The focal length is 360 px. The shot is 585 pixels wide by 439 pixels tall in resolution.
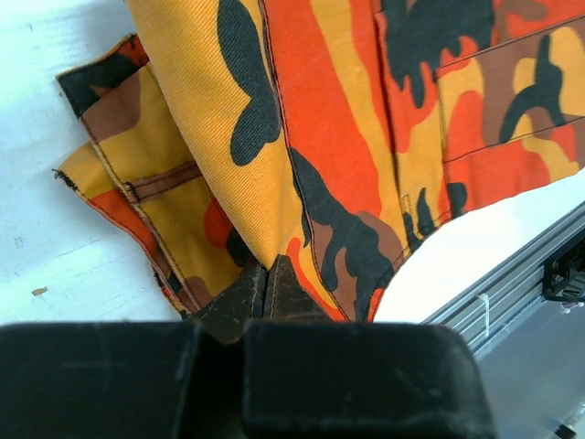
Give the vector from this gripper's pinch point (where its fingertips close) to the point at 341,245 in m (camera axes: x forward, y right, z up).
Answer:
(0.078, 0.041, 0.003)

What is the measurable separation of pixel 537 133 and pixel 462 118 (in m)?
0.067

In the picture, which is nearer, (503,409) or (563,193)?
(563,193)

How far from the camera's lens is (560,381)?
0.681 meters

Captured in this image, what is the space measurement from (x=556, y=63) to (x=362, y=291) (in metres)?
0.209

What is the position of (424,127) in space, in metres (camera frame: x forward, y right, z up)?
(0.240, 0.093, 0.064)

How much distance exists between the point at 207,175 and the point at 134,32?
10.6cm

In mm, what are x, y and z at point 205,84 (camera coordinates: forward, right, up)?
(111, -25, 43)

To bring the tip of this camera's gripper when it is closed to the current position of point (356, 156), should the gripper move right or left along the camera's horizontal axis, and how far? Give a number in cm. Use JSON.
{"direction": "right", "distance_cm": 4.8}

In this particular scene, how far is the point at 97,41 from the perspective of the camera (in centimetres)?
16.9

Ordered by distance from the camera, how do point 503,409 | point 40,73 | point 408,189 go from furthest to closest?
point 503,409 → point 408,189 → point 40,73

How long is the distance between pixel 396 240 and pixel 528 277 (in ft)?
1.153

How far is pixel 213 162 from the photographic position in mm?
119

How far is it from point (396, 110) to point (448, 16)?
6.8cm

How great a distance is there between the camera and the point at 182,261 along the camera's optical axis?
0.184 m

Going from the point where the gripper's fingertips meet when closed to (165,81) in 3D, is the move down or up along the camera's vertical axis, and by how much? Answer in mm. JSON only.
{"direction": "up", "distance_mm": 62}

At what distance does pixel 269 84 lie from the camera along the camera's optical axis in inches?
4.98

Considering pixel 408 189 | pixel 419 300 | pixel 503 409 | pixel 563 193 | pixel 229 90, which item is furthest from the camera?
pixel 503 409

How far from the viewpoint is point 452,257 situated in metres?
0.375

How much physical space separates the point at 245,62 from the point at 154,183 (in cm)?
7.9

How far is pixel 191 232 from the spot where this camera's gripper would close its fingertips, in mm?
59

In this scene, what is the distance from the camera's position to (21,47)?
0.156 metres

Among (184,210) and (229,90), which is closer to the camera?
(229,90)

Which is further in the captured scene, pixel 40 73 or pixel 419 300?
pixel 419 300

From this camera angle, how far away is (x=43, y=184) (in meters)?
0.175

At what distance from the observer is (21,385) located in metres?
0.031

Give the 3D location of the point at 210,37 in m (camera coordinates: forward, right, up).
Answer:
(0.108, -0.023, 0.056)
